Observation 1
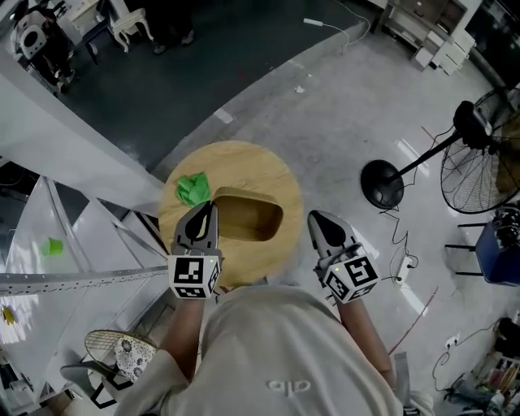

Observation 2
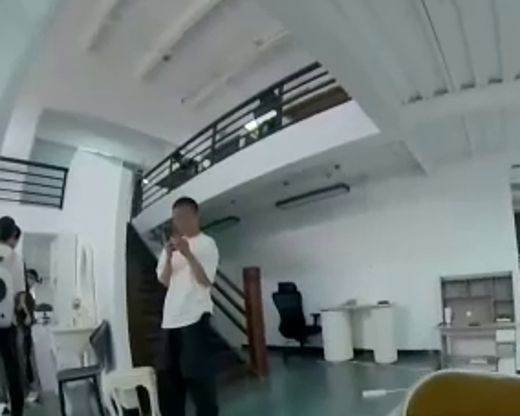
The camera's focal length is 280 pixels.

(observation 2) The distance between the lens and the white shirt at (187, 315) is 1.84 metres.
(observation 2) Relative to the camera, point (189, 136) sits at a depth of 6.93 metres.
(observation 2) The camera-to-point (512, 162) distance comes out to 2.88 metres.
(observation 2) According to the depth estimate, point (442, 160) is 3.21 metres from the camera.
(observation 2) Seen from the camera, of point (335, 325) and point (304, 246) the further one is point (304, 246).
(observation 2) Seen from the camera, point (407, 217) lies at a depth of 3.35 metres.
